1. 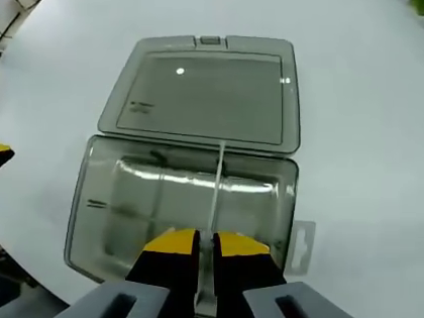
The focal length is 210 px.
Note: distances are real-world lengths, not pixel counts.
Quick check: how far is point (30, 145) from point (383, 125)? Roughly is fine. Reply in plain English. Approximately 0.44 m.
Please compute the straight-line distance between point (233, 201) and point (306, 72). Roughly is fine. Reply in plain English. approx 0.15 m
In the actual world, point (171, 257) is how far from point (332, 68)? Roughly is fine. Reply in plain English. Straight line: 0.23 m.
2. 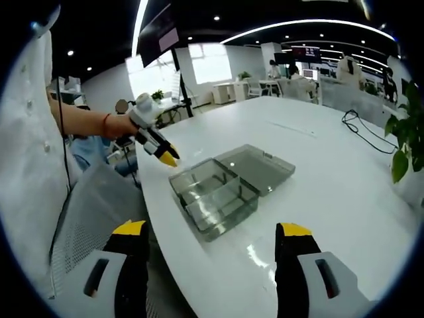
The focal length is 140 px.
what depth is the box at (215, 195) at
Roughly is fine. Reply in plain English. Approximately 0.24 m.
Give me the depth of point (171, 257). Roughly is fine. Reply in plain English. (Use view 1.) Looks like 0.08 m.
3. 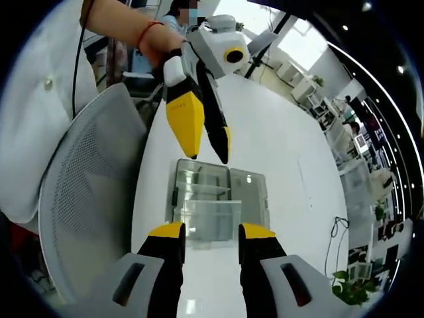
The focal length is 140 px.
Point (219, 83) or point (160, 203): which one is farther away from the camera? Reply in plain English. I'd go with point (219, 83).
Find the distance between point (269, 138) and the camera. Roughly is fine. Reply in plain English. It's roughly 0.50 m from the lens.
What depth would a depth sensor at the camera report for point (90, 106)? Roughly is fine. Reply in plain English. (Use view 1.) I'd estimate 0.22 m.
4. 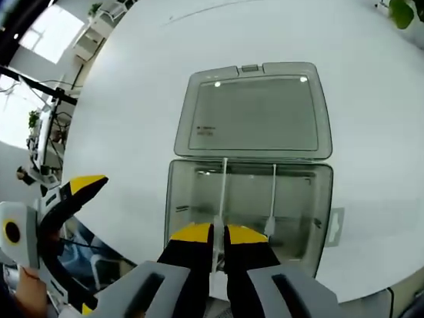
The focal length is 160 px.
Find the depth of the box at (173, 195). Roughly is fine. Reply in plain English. It's about 0.17 m away.
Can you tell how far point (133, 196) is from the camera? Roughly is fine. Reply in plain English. Roughly 0.25 m from the viewpoint.
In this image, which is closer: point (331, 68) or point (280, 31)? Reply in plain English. Point (331, 68), by the look of it.
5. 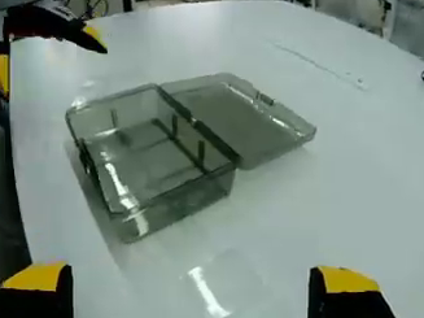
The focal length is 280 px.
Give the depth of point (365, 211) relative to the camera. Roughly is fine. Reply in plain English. The camera is 0.25 m from point (365, 211).
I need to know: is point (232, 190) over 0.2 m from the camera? Yes.
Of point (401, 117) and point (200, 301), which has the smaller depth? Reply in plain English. Point (200, 301) is in front.
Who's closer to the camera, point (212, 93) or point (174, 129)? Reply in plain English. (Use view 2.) Pretty sure it's point (174, 129).
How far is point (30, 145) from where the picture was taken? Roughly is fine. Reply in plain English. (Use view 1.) It's roughly 0.22 m from the lens.
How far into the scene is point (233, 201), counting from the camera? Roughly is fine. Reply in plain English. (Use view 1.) 0.17 m or so.
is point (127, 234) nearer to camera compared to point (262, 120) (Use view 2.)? Yes.
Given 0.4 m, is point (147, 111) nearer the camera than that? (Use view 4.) Yes.
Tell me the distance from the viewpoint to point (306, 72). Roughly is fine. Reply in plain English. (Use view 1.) 0.19 m or so.
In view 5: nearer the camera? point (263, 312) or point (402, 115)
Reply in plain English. Point (263, 312) is in front.
